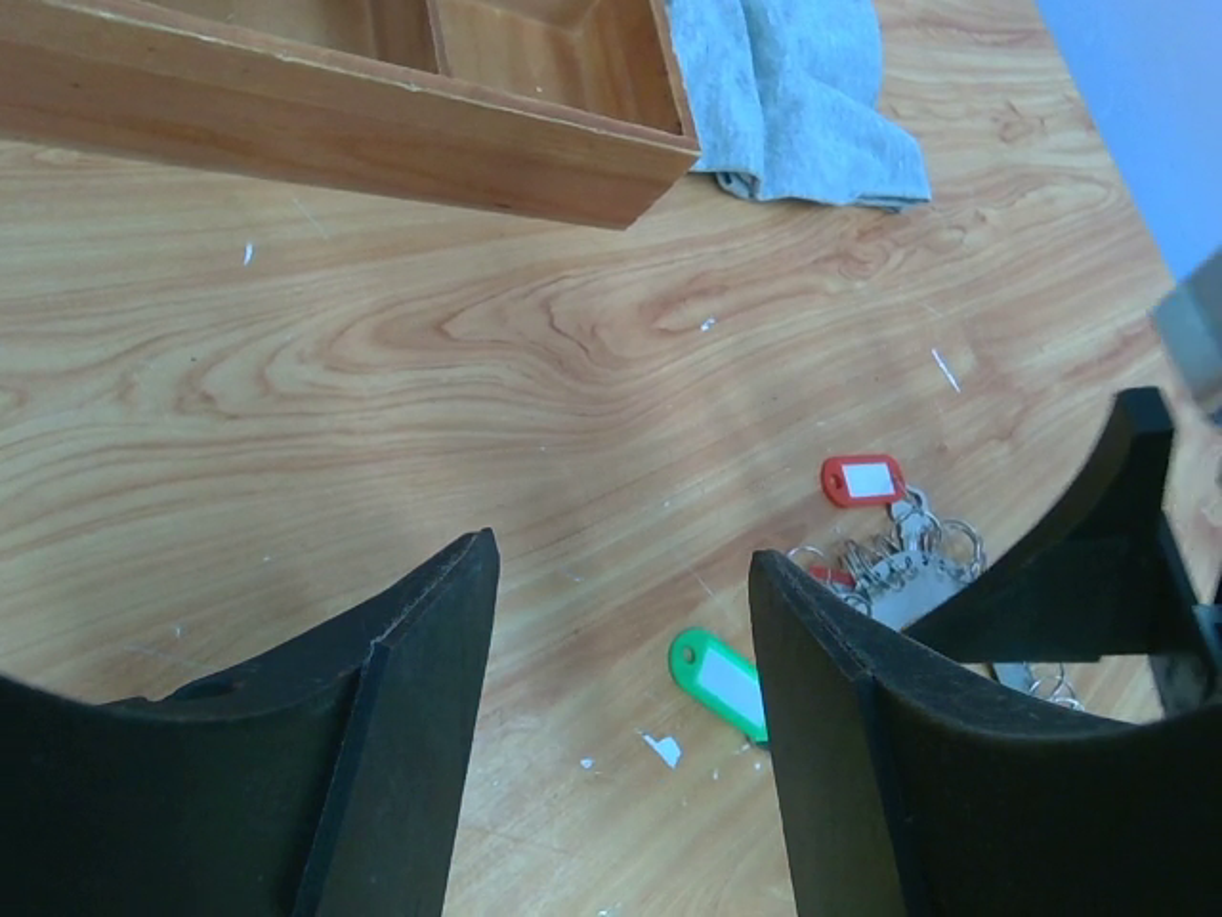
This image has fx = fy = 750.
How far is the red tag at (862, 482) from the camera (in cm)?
33.7
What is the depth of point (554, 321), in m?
0.257
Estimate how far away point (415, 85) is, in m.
0.193
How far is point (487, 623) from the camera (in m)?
0.145
